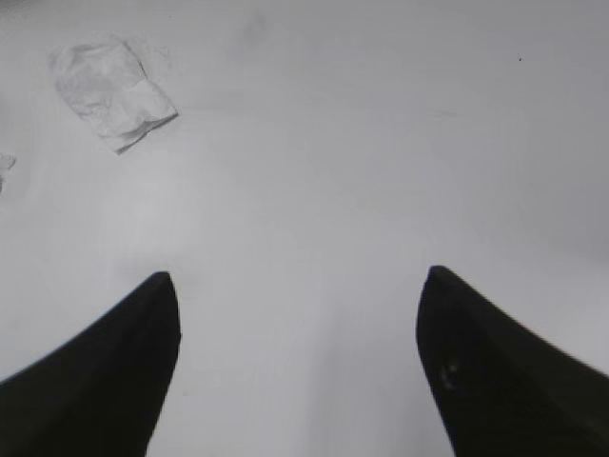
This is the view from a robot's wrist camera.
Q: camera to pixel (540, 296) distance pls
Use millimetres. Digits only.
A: 378
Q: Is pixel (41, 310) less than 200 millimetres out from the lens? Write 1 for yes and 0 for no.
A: 0
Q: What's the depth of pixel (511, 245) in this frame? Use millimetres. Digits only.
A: 383
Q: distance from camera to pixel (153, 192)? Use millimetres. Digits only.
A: 366
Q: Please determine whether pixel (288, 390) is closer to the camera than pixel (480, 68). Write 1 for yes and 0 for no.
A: 1
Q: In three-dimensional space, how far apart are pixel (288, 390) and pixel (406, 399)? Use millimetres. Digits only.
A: 90
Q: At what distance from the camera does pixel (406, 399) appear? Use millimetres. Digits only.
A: 355
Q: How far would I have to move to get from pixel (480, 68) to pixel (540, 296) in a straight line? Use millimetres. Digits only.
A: 198
